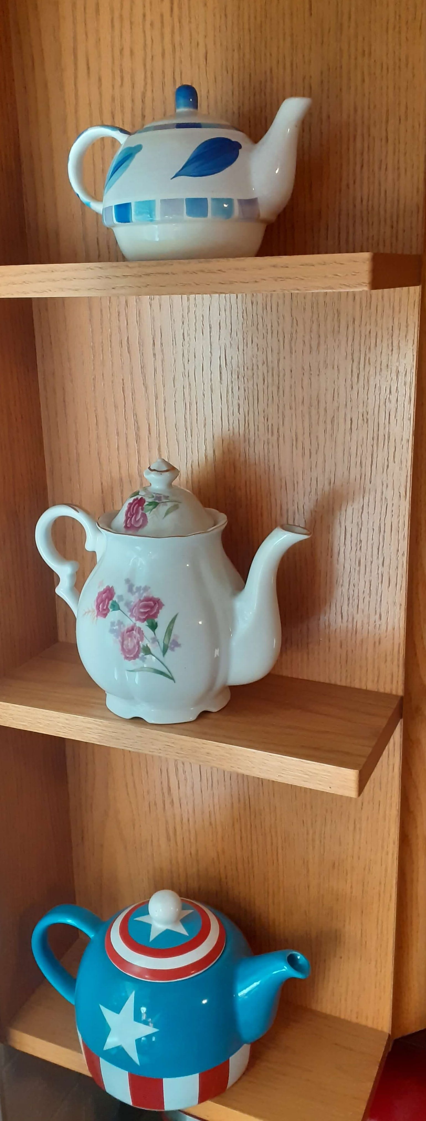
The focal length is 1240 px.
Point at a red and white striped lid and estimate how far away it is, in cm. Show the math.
Position in the image: (164, 938)
Opposite edges: (105, 943), (225, 934)
Size in the image = √((225 − 105)² + (943 − 934)²) = 120 px
Physical size ≈ 10.3 cm
Distance from the camera = focal length × physical size / size in the image = 1240 × 10.3 / 120 = 106.4 cm
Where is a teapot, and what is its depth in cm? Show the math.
Position in the image: (167, 997)
Opposite edges: (33, 952), (267, 1028)
Size in the image = √((267 − 33)² + (1028 − 952)²) = 246 px
Physical size ≈ 20.8 cm
Distance from the camera = focal length × physical size / size in the image = 1240 × 20.8 / 246 = 104.8 cm
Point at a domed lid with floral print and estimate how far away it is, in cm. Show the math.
Position in the image: (162, 508)
Opposite edges: (121, 508), (212, 511)
Size in the image = √((212 − 121)² + (511 − 508)²) = 91 px
Physical size ≈ 7.3 cm
Distance from the camera = focal length × physical size / size in the image = 1240 × 7.3 / 91 = 99.5 cm
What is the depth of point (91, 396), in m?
1.104
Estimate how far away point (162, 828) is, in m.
1.195
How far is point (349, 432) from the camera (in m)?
1.000
